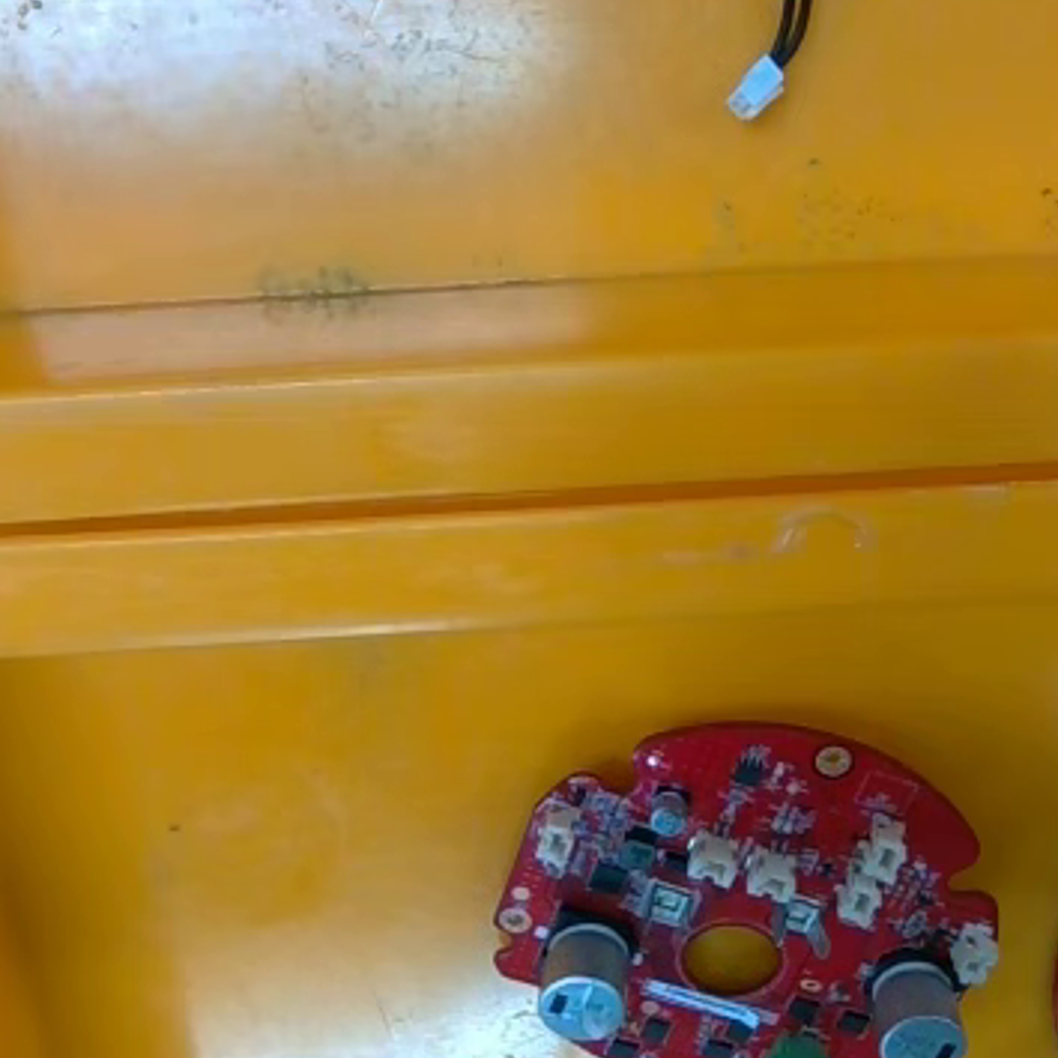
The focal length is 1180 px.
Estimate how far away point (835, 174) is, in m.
0.188
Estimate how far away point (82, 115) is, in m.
0.184
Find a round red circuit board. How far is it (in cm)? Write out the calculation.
Pixel: (787, 835)
Opposite edges: (500, 908), (993, 908)
Apparent size = 993 - 500 = 493 px
Actual size: about 9.4 cm
Depth = focal length * actual size / apparent size = 1180 * 9.4 / 493 = 22.5 cm
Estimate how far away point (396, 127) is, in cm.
18.5
